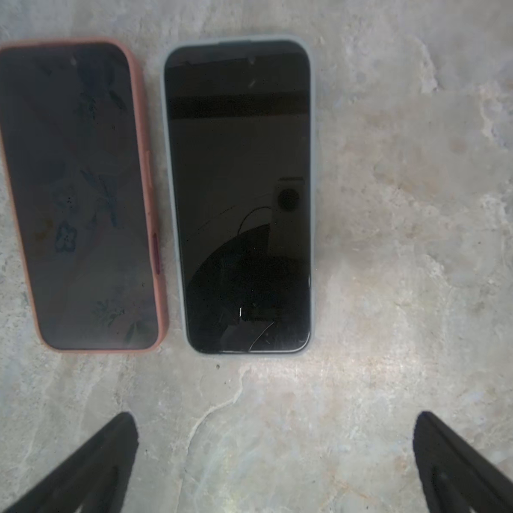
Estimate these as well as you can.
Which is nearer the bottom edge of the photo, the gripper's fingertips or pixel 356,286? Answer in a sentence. The gripper's fingertips are closer to the bottom edge than pixel 356,286.
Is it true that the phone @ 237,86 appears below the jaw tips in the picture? No.
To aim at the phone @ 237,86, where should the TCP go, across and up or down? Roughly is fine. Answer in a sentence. Move the gripper 15 millimeters to the left and 97 millimeters up.
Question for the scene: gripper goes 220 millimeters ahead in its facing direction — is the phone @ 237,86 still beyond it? no
